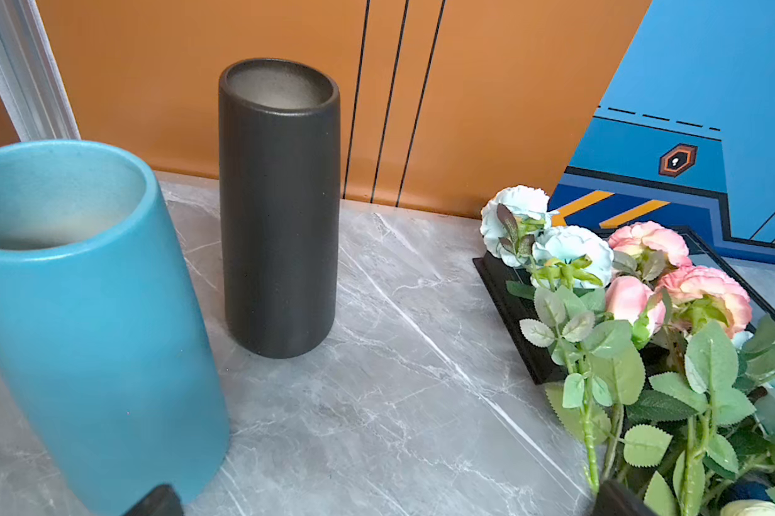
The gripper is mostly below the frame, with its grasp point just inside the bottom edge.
Operator: Which one are the fingertips closer to: the teal cylinder vase at column 80, row 321 or the black cylinder vase at column 278, row 208?
Robot: The teal cylinder vase.
